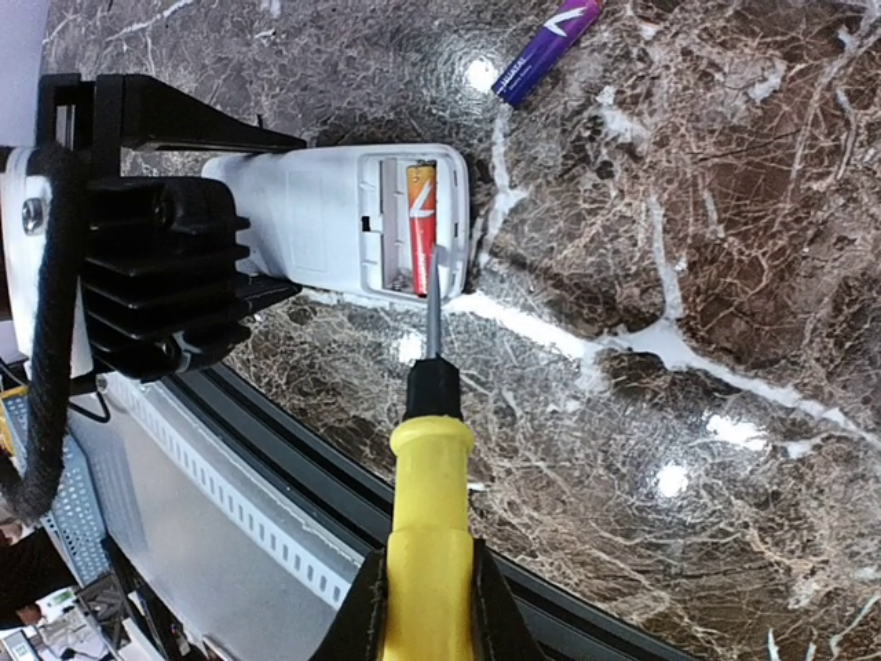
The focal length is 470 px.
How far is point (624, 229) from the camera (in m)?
0.129
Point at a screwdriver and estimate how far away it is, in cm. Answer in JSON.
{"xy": [430, 557], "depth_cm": 7.9}
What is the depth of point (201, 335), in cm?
7.4
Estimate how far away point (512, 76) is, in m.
0.124
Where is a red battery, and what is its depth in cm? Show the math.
Pixel: (420, 175)
Opposite edges: (421, 161), (421, 295)
Span in pixels = 295 - 161 = 134 px
True span ~ 4.4 cm
Distance = focal length * true span / span in pixels = 470 * 4.4 / 134 = 15.4 cm
